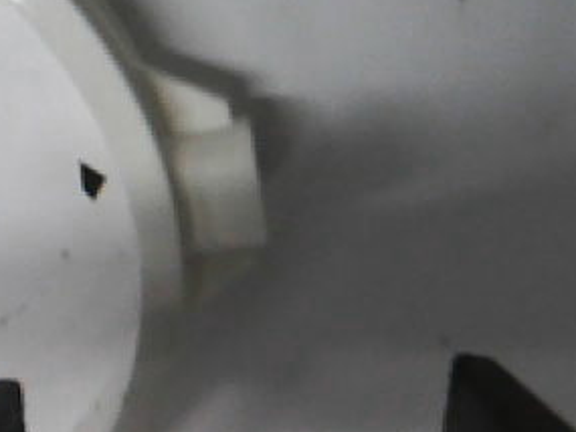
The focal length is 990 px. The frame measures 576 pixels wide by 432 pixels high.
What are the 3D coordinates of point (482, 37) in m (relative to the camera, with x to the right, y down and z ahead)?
(0.029, -0.027, 0.149)

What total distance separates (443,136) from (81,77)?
57 mm

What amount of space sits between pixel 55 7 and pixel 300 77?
4.0 cm

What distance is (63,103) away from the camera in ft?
0.482

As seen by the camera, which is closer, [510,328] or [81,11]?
[81,11]

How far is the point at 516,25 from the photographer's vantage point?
149 millimetres

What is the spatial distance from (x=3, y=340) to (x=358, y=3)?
77mm

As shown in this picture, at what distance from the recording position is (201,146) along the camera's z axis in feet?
0.465

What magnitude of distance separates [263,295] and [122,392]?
0.088ft

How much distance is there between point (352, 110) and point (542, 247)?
3.8cm

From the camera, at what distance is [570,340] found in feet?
0.544

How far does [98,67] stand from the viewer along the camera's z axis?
0.419ft

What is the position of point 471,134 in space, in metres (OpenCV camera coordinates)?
(0.028, -0.013, 0.153)

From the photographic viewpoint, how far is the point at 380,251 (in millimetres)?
159

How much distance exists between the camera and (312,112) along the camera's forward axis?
0.494 feet

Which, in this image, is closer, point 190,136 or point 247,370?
point 190,136

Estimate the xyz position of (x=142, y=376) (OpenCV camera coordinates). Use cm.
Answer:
(-2.2, 2.4, 14.8)

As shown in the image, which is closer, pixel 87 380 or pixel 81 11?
pixel 81 11

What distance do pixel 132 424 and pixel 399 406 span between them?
1.77 inches

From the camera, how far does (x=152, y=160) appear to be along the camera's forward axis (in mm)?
134

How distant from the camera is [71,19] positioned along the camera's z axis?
0.125 metres
